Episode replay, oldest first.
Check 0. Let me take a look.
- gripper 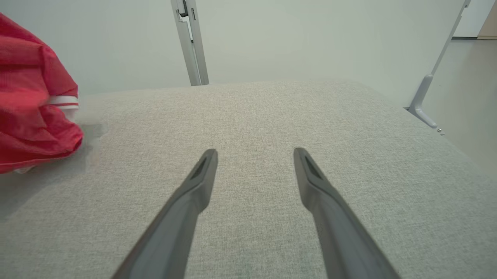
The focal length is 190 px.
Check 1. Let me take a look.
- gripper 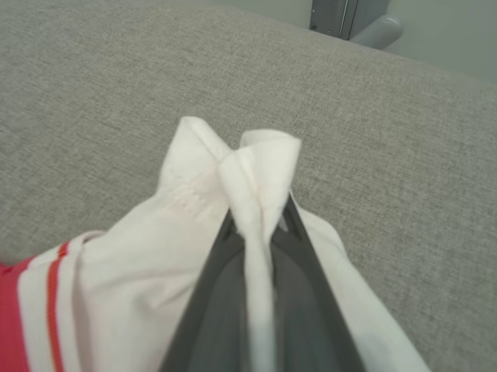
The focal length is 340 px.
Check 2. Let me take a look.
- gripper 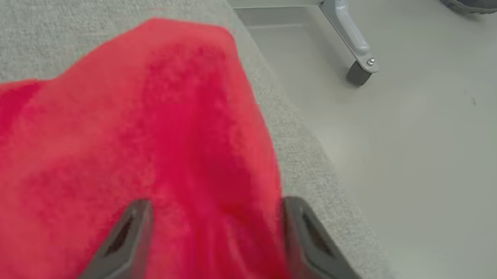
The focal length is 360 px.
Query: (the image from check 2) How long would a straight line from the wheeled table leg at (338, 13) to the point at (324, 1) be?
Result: about 5.3 centimetres
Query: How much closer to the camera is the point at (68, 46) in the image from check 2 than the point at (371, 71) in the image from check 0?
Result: 62.9 centimetres
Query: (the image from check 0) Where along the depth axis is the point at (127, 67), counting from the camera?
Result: about 71.5 centimetres
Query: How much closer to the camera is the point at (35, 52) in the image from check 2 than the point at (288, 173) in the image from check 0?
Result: 5.8 centimetres
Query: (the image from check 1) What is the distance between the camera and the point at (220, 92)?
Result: about 15.6 centimetres
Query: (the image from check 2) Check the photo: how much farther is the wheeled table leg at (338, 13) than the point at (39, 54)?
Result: about 69.9 centimetres
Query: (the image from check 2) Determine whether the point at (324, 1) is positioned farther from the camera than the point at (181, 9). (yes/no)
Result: yes
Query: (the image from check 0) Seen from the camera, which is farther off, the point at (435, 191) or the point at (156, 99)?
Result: the point at (156, 99)
